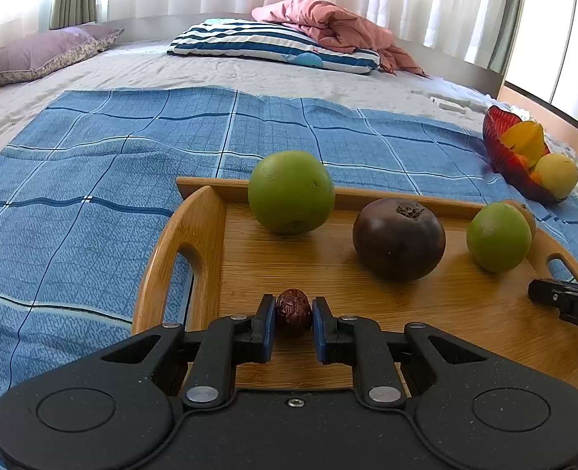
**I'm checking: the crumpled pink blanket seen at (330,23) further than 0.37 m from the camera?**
yes

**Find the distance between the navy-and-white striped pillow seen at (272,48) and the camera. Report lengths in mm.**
843 mm

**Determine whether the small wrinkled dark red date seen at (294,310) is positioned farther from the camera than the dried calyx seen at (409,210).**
no

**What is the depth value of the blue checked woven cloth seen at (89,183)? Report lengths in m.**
0.24 m

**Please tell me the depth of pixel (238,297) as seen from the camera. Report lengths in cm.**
18 cm

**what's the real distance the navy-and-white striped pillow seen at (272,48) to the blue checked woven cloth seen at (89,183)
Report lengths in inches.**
32 in

